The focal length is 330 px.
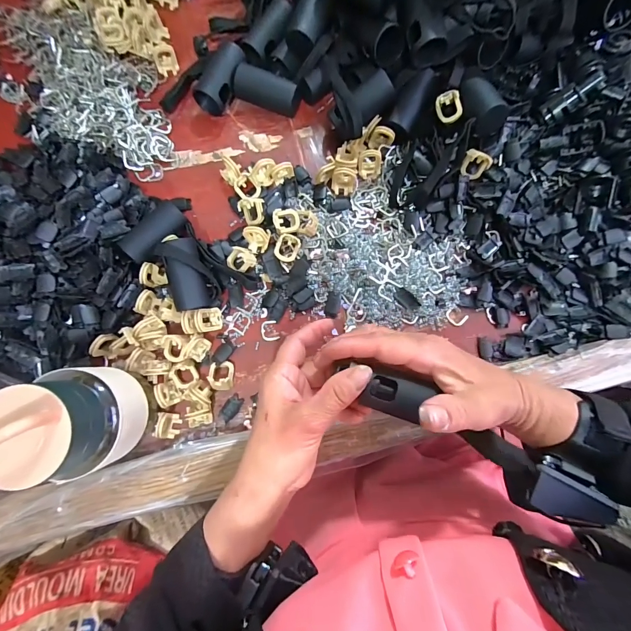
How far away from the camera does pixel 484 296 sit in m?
0.322

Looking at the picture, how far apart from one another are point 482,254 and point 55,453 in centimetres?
36.8

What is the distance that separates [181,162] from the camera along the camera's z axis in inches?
13.23

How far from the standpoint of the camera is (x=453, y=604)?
0.155 meters

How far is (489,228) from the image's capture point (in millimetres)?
329

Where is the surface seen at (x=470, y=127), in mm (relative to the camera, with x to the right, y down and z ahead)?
(139, -169, 296)

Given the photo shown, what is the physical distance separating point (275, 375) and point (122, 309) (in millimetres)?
161

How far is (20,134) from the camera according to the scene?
32.4 cm

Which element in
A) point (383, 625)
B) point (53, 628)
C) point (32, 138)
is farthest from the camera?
point (53, 628)

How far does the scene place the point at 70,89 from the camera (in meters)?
0.318

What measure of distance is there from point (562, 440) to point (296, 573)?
201 millimetres

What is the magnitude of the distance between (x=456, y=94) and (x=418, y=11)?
0.241ft

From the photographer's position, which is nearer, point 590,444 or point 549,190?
point 590,444

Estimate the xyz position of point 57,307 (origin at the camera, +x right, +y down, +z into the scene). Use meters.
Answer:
(-0.223, -0.007, 0.285)

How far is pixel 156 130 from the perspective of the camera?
1.086 ft

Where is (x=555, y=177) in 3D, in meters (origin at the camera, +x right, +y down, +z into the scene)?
(0.239, -0.137, 0.328)

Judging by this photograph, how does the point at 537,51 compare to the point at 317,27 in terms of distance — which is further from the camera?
the point at 537,51

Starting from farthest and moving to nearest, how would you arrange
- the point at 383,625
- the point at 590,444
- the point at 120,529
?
the point at 120,529 > the point at 590,444 > the point at 383,625

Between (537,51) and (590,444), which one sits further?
(537,51)

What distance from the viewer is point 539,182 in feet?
1.081

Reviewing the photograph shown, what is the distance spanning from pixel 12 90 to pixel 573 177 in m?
0.565

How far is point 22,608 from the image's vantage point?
566 mm

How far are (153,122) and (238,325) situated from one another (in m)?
0.225
